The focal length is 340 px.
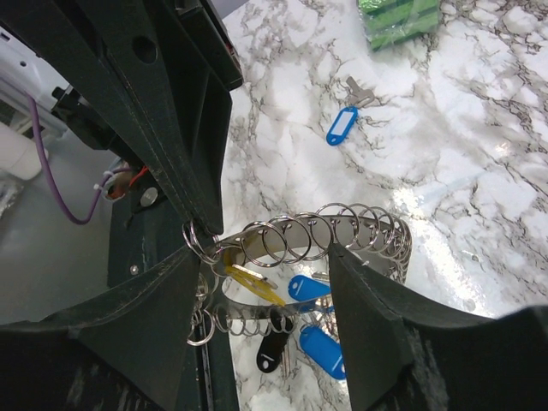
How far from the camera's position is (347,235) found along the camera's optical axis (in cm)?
15.4

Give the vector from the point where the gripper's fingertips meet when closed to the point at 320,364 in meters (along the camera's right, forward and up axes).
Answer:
(0.039, 0.102, -0.098)

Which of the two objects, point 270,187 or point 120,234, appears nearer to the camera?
point 270,187

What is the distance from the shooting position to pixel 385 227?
165 mm

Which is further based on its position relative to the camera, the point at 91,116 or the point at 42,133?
the point at 42,133

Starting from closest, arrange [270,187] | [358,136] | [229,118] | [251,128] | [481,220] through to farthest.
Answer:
1. [229,118]
2. [481,220]
3. [358,136]
4. [270,187]
5. [251,128]

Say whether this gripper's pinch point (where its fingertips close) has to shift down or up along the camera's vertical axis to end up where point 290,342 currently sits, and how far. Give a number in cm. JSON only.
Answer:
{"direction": "down", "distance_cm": 9.2}

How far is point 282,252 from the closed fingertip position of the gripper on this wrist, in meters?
0.01

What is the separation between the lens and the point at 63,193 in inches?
23.18

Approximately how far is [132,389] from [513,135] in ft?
1.03

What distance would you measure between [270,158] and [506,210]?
0.772 feet

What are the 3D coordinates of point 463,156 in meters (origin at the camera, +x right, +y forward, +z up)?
(0.158, 0.281, 0.043)

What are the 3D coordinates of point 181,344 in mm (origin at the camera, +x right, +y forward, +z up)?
(-32, 115, -47)

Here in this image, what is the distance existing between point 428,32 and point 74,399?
423 mm

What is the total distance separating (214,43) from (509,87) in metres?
0.27

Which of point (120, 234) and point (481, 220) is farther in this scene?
point (120, 234)

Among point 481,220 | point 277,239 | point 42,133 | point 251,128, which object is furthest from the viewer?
point 42,133

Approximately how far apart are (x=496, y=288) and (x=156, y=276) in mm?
228

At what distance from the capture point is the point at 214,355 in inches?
12.07

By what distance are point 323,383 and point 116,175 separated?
442mm

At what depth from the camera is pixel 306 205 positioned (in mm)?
334

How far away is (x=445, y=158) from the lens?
0.29 meters

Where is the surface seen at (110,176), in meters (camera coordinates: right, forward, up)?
(-0.267, 0.541, 0.049)

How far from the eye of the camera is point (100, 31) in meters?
0.12

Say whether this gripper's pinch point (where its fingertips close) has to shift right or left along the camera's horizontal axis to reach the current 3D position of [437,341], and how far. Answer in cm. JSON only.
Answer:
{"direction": "right", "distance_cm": 2.9}

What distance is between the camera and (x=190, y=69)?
15.9 centimetres

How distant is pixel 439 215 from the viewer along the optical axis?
0.880ft
